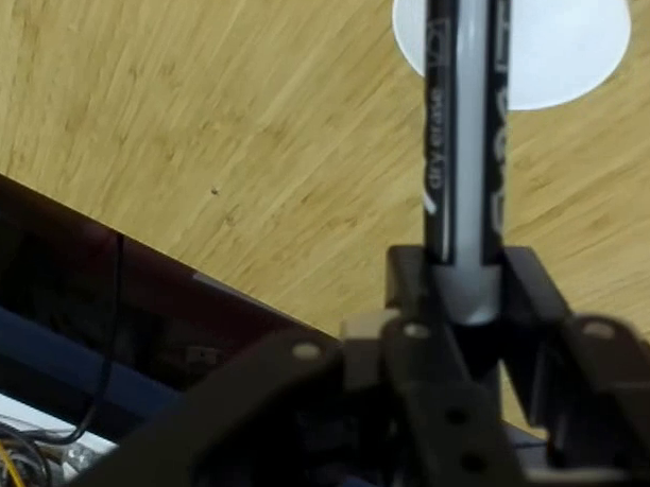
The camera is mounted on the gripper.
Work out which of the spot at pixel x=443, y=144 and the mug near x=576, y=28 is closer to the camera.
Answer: spot at pixel x=443, y=144
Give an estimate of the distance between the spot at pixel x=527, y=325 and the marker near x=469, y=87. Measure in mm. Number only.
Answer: 46
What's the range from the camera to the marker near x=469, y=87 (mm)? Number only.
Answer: 148
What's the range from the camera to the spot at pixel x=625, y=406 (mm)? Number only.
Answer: 103
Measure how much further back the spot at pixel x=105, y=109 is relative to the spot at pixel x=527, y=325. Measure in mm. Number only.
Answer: 336
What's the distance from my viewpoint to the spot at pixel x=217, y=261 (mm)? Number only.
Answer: 617
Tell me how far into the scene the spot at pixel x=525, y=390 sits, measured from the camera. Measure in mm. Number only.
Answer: 153
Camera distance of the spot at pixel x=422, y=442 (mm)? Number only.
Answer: 94
